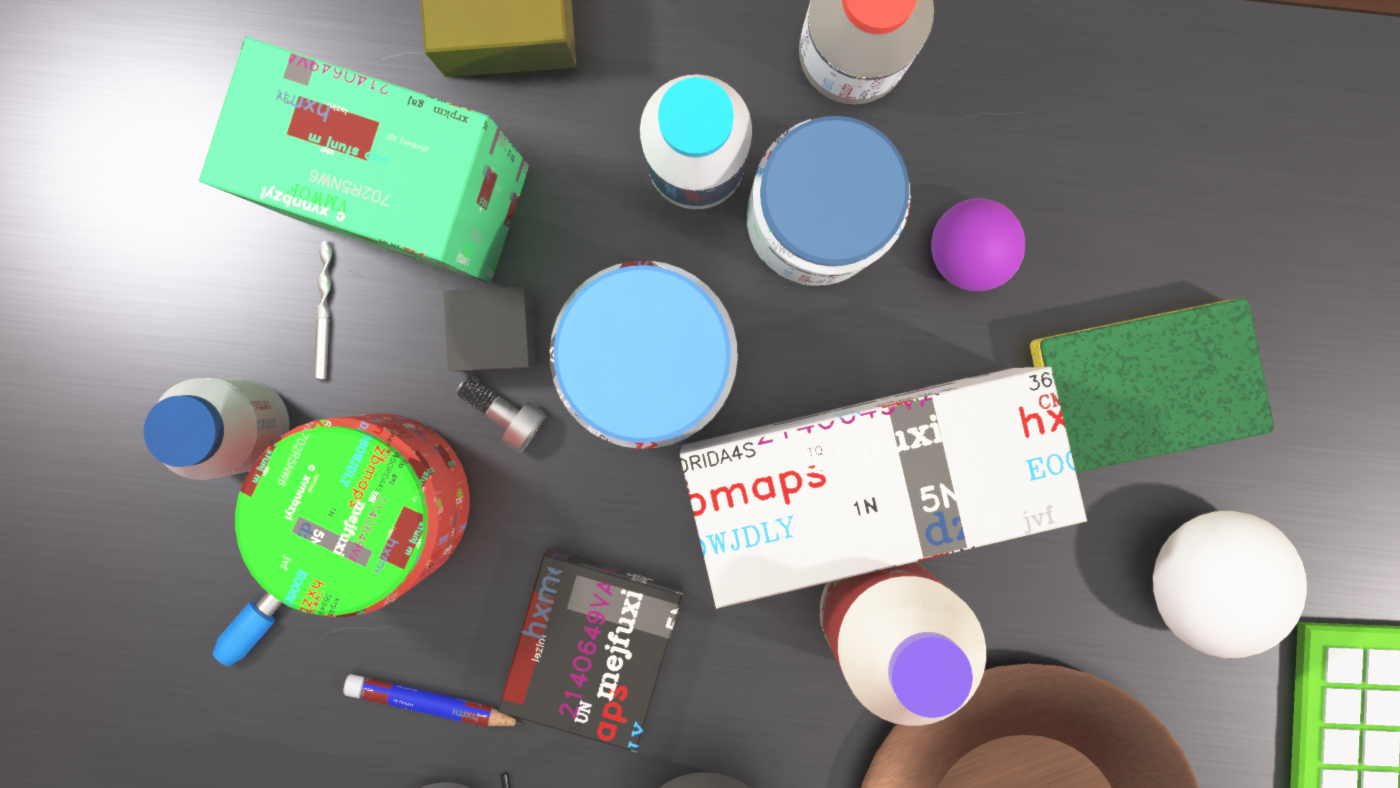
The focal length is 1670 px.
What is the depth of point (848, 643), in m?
0.667
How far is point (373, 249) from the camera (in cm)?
79.2
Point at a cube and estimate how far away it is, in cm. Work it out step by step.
Position in the image: (489, 328)
Edges: (446, 331), (533, 326)
Apparent size = √((533 - 446)² + (331 - 326)²) = 87 px
Real size ≈ 3.9 cm
Distance = focal length · real size / apparent size = 1670 · 3.9 / 87 = 74.9 cm
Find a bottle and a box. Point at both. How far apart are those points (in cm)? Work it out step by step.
Bottle: pixel (904, 643), depth ≈ 62.4 cm
Box: pixel (882, 483), depth ≈ 69.6 cm
Difference across the image ≈ 5.6 cm
Depth difference = 69.6 - 62.4 = 7.2 cm
Straight-line distance = √(difference across the image² + depth difference²) = √(5.6² + 7.2²) = 9.1 cm
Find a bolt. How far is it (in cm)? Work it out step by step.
Position in the image: (503, 413)
Edges: (461, 384), (533, 434)
Apparent size = √((533 - 461)² + (434 - 384)²) = 88 px
Real size ≈ 4.2 cm
Distance = focal length · real size / apparent size = 1670 · 4.2 / 88 = 79.7 cm
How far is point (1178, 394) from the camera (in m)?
0.763
